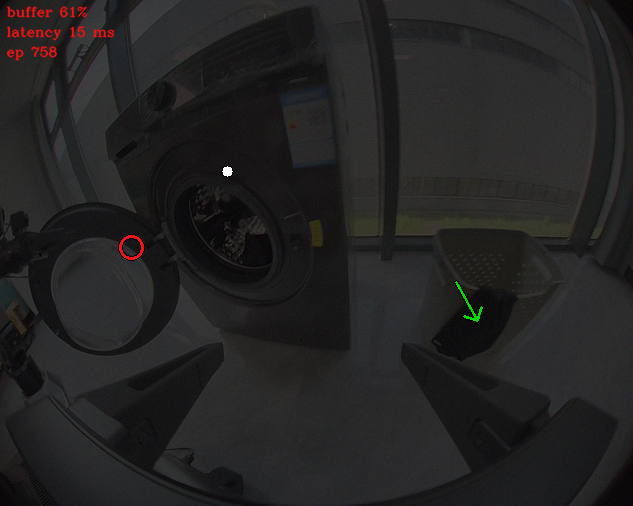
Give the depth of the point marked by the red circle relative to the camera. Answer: 37.0 cm
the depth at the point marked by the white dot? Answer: 31.0 cm
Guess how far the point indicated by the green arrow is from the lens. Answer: 34.8 cm
